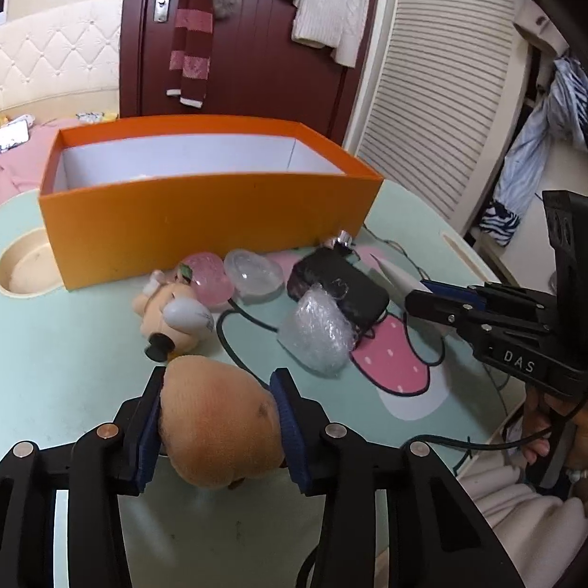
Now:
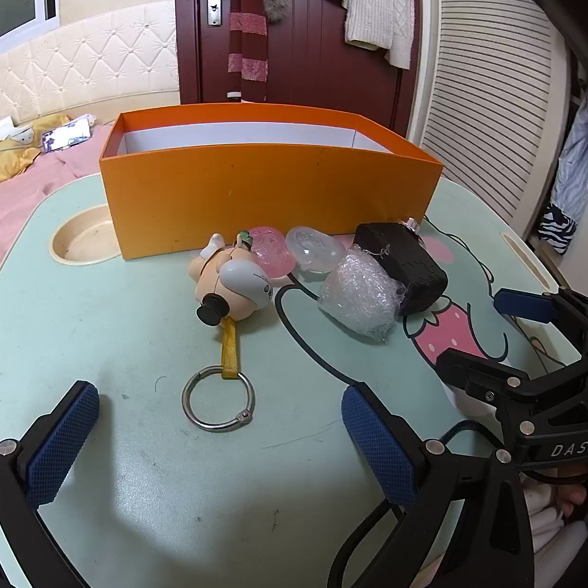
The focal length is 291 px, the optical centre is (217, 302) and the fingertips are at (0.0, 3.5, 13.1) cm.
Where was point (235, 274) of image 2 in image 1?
[178, 314]
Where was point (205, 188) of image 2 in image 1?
[138, 219]
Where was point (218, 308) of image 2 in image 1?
[164, 346]
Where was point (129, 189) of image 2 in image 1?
[68, 226]
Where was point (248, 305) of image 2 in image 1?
[192, 340]
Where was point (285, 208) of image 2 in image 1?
[221, 229]
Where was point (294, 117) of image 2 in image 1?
[232, 128]
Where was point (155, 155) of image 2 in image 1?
[94, 193]
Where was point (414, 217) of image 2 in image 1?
[351, 229]
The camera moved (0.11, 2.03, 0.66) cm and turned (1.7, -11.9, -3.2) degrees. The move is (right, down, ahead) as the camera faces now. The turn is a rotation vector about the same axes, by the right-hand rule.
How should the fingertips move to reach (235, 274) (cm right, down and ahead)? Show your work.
In image 1: (178, 314)
Lens distortion: small
With the camera's turn undone = (178, 314) rotated by (-1.7, 11.9, 3.2) degrees = (238, 322)
Shift in y = 322 - 274 = 48 px
Pixels from centre = 322 - 302 = 20 px
Depth = (focal length * move down - pixels from centre * move ahead) / shift = (291 * 2.03 - 20 * 0.66) / 48 = (590.73 - 13.2) / 48 = 577.53 / 48 = 12.0 cm
Right of the camera = (x - centre x) * depth / focal length = (235 - 217) * 12.0 / 291 = 0.7 cm
Down from the camera = (y - centre y) * depth / focal length = (274 - 302) * 12.0 / 291 = -1.2 cm
From the fingertips = (right, down, depth) - fingertips = (0.7, -1.2, 12.0) - (0.0, 3.5, 13.1) = (0.7, -4.7, -1.1) cm
Is that point where the fingertips would close? no
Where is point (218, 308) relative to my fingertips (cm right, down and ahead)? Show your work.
In image 1: (164, 346)
Lens distortion: small
With the camera's turn undone = (164, 346) rotated by (-1.7, 11.9, 3.2) degrees = (222, 353)
Shift in y = 353 - 308 = 45 px
Pixels from centre = 353 - 302 = 51 px
Depth = (focal length * move down - pixels from centre * move ahead) / shift = (291 * 2.03 - 51 * 0.66) / 45 = (590.73 - 33.66) / 45 = 557.07 / 45 = 12.4 cm
Right of the camera = (x - centre x) * depth / focal length = (218 - 217) * 12.4 / 291 = 0.0 cm
Down from the camera = (y - centre y) * depth / focal length = (308 - 302) * 12.4 / 291 = 0.3 cm
From the fingertips = (right, down, depth) - fingertips = (0.0, 0.3, 12.4) - (0.0, 3.5, 13.1) = (0.0, -3.2, -0.7) cm
Is that point where the fingertips would close? no
